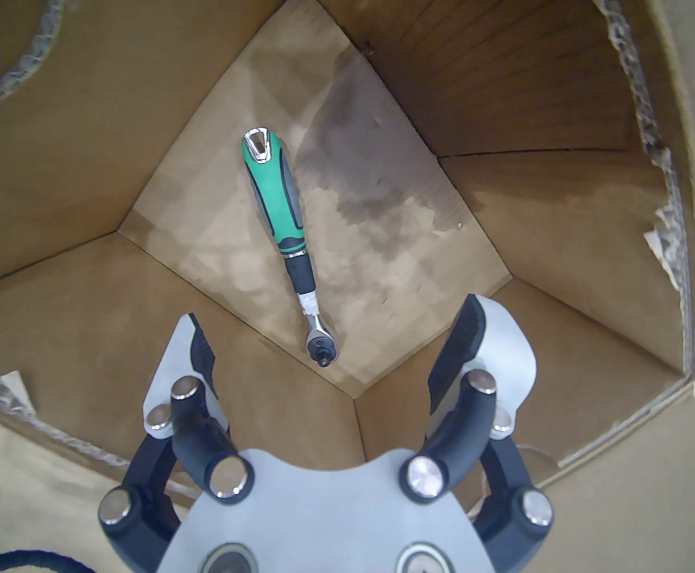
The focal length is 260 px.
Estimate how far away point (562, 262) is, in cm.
17.1
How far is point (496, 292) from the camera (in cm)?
26.8
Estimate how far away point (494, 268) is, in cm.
25.4
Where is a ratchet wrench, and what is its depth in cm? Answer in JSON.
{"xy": [277, 202], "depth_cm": 18.5}
